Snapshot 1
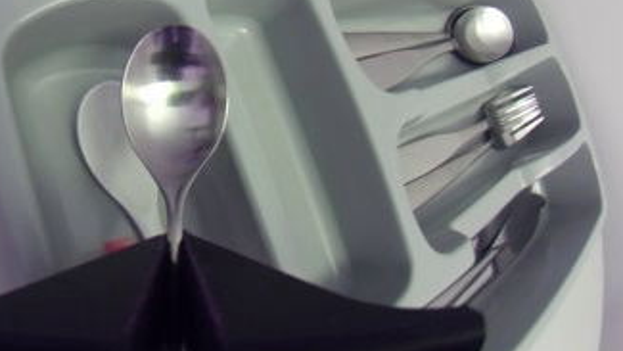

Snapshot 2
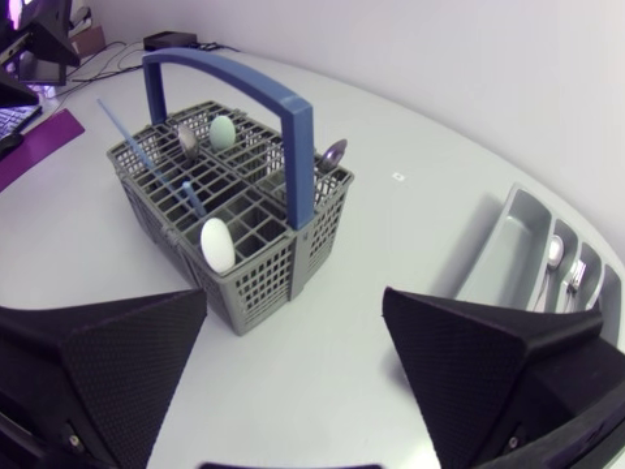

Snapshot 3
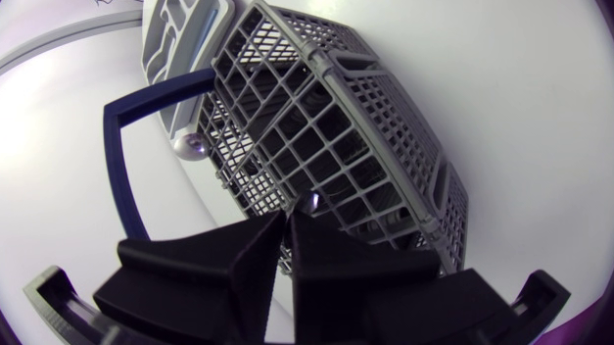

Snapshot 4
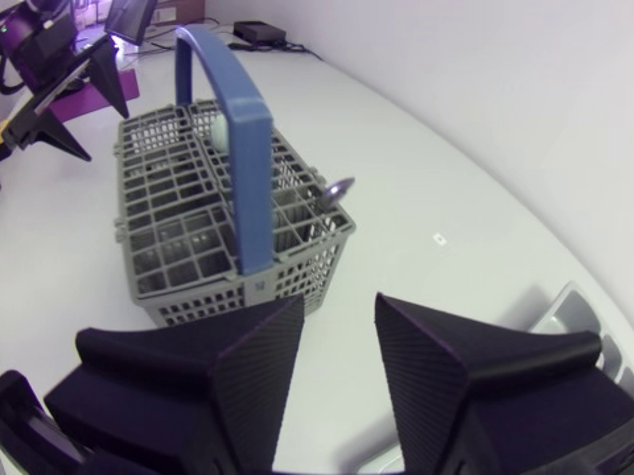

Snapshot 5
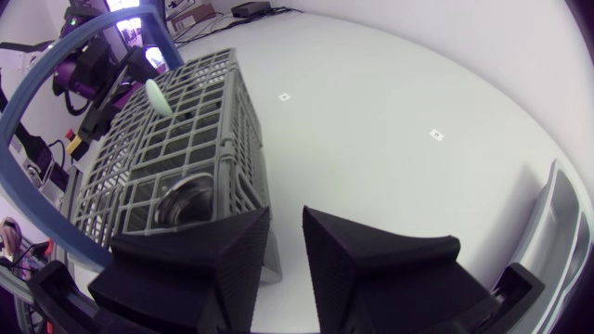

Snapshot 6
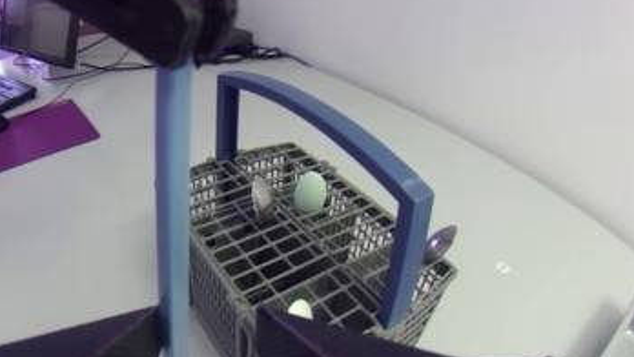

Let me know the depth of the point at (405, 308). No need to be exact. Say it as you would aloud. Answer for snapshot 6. twenty-three centimetres
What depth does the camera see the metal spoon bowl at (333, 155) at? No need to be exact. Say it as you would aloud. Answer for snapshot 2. twenty-four centimetres
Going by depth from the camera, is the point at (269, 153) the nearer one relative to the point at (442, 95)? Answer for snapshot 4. yes
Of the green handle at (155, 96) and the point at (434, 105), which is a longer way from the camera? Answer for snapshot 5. the point at (434, 105)
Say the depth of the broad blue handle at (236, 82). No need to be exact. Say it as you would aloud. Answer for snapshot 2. sixteen centimetres
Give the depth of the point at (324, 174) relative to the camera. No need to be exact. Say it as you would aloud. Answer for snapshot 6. thirty-seven centimetres
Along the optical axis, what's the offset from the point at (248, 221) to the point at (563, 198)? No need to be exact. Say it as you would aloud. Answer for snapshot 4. twenty-nine centimetres
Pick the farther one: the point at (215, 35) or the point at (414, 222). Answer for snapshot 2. the point at (215, 35)
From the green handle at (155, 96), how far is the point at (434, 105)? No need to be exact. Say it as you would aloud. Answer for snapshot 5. thirty-four centimetres
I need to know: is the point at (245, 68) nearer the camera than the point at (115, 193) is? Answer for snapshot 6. no
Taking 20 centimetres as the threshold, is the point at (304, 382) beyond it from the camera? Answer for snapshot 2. yes
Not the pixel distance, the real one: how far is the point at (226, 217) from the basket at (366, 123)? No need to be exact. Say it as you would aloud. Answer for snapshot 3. fifty-two centimetres
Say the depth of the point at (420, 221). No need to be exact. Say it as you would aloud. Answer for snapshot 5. seventeen centimetres
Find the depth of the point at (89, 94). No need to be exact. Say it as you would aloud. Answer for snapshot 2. sixty-two centimetres
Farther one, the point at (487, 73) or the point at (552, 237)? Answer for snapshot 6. the point at (487, 73)
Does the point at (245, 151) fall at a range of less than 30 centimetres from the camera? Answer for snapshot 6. no
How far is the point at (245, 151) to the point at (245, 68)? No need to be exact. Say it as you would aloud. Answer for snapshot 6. sixty-six centimetres
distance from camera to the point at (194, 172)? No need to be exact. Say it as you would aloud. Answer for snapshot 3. fifty-seven centimetres
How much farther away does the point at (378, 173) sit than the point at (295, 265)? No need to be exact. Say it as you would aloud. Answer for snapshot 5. four centimetres
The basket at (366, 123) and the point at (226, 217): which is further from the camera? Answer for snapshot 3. the point at (226, 217)
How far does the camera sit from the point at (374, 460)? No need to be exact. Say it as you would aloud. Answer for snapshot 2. twenty centimetres
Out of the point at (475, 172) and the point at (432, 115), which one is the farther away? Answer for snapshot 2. the point at (432, 115)
